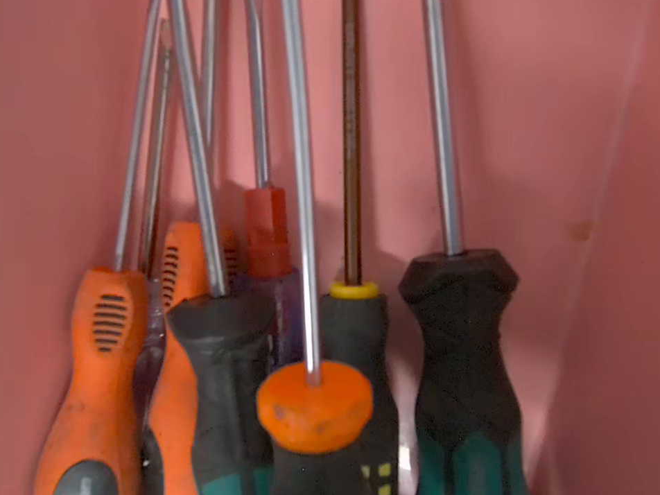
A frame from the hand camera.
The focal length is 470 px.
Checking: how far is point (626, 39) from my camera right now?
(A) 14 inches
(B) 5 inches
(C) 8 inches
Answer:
(B) 5 inches
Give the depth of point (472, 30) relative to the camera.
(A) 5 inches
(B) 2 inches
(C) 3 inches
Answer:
(A) 5 inches
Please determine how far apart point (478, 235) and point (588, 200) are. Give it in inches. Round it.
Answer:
1 inch.
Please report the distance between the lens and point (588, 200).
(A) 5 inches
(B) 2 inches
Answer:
(A) 5 inches
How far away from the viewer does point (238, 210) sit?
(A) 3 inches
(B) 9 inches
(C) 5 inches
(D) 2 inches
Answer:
(C) 5 inches
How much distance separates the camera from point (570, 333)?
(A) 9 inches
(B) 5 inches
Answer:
(B) 5 inches
